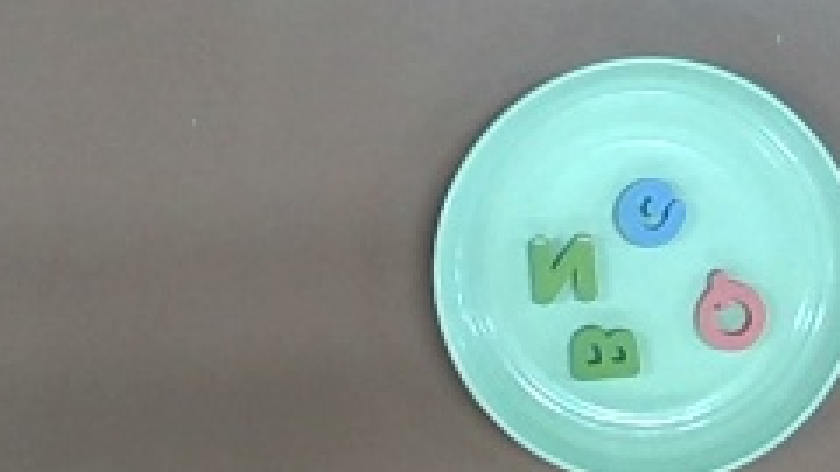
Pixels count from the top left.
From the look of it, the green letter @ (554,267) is 64.4 centimeters from the camera.
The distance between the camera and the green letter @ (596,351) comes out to 64.3 centimeters.
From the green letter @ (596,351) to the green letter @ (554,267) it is 4.4 centimeters.
